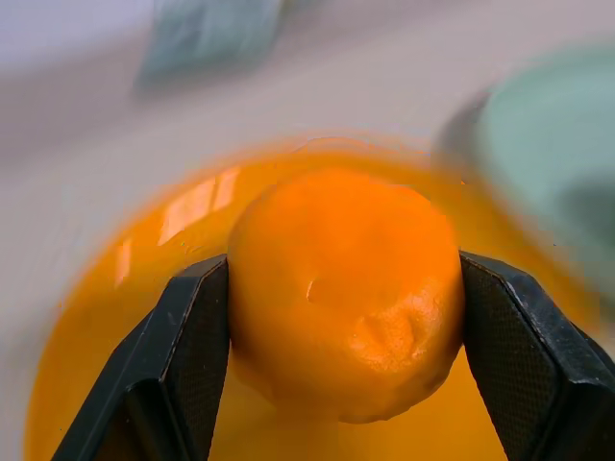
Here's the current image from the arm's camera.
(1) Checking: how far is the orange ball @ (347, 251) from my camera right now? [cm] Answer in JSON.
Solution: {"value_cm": 8.4}
